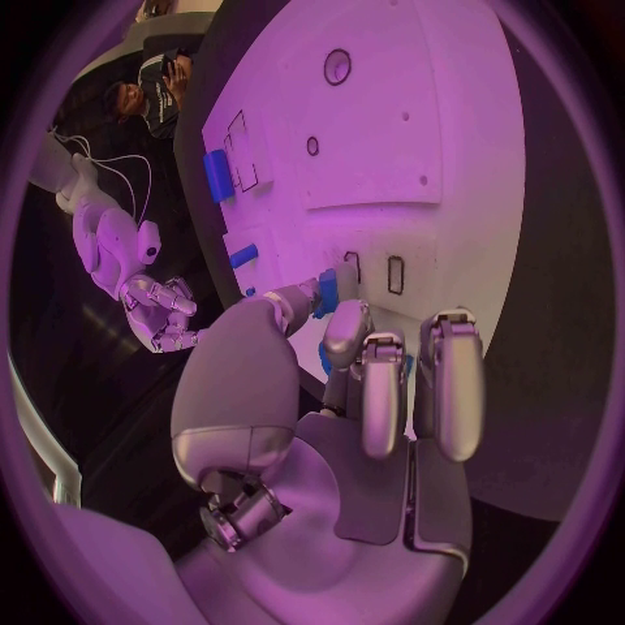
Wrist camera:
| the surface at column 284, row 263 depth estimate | 22.0 cm |
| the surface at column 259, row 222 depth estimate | 21.7 cm |
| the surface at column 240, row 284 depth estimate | 33.1 cm |
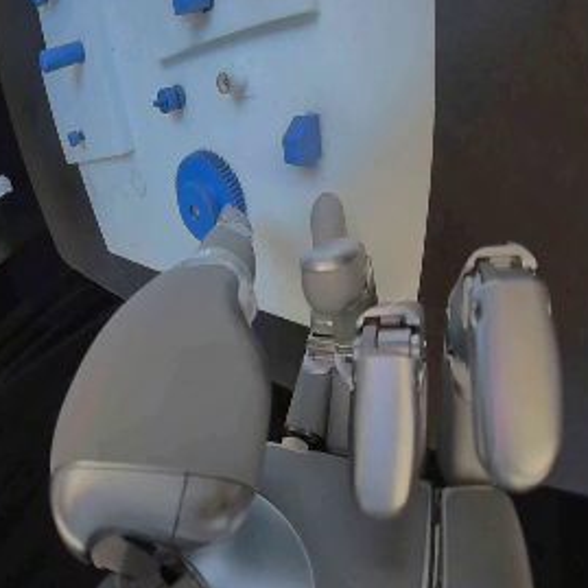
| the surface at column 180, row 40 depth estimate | 14.5 cm |
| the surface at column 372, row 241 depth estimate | 16.1 cm |
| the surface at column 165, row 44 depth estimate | 15.1 cm |
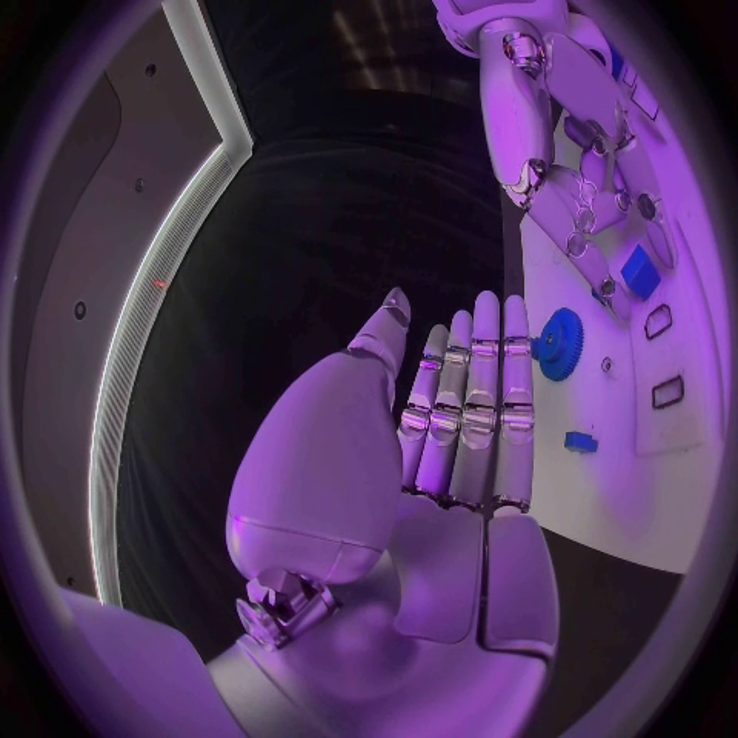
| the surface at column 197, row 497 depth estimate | 60.4 cm |
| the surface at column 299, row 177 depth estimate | 87.8 cm |
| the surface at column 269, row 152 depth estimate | 102.4 cm |
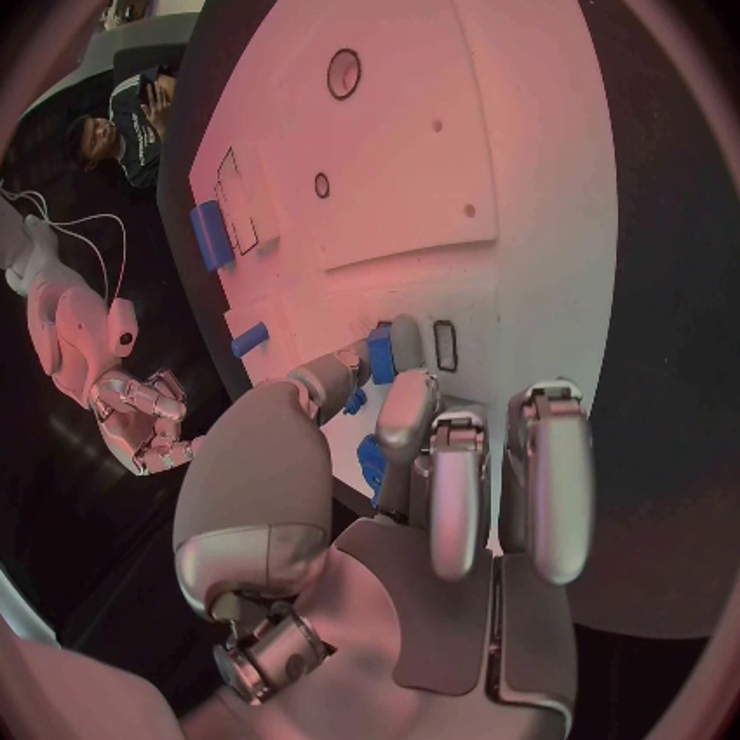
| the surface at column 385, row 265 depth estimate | 12.9 cm |
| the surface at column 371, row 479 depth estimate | 21.0 cm |
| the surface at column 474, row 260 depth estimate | 9.8 cm |
